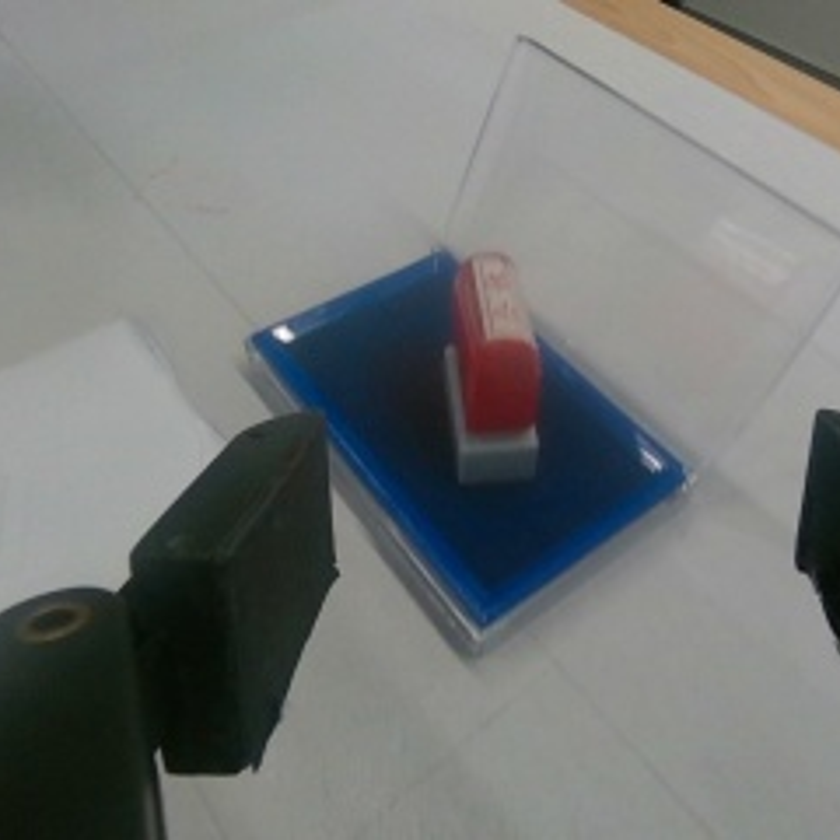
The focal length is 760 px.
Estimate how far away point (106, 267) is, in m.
0.305
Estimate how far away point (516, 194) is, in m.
0.280
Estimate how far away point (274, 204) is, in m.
0.336
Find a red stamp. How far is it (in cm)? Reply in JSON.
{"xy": [495, 358], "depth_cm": 19.9}
